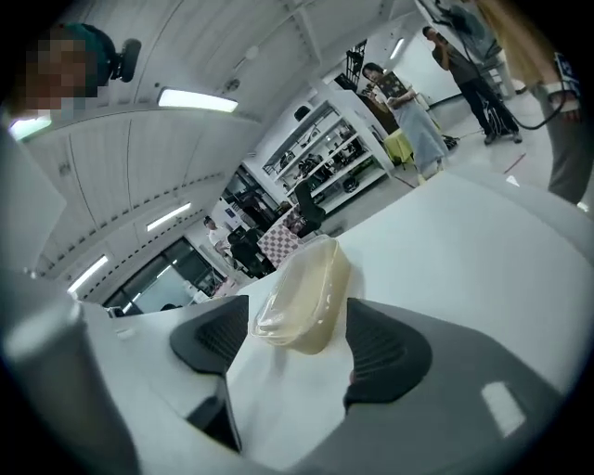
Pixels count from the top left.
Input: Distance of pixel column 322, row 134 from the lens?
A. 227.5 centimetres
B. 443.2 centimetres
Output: A
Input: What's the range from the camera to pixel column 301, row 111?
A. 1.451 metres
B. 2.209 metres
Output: B
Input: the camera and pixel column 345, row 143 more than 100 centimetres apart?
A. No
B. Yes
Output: B
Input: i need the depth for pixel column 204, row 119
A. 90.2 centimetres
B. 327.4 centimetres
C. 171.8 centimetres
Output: C
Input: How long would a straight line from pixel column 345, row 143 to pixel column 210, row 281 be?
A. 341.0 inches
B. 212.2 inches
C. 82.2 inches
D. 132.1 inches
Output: B
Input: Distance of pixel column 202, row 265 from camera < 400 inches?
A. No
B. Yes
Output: B
